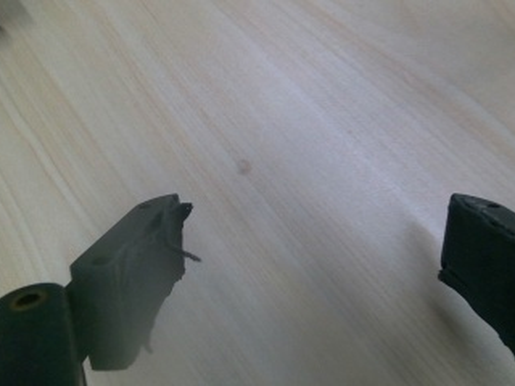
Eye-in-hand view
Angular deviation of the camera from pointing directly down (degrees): 20
